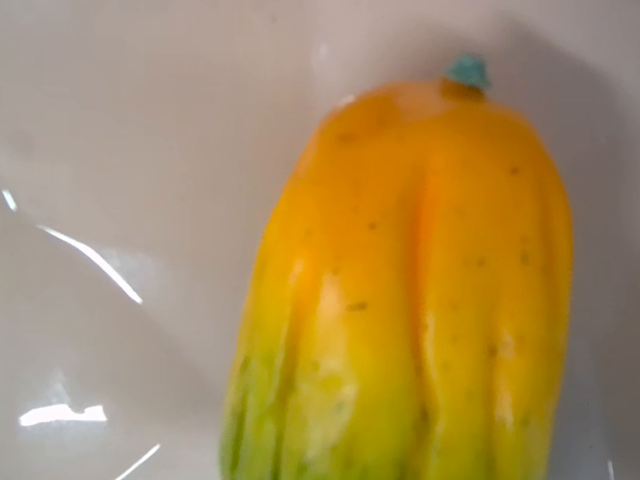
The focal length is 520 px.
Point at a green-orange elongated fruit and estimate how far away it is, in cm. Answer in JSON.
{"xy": [391, 396], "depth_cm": 6.1}
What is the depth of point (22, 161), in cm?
9.0
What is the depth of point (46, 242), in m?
0.096
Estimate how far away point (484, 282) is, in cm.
6.3
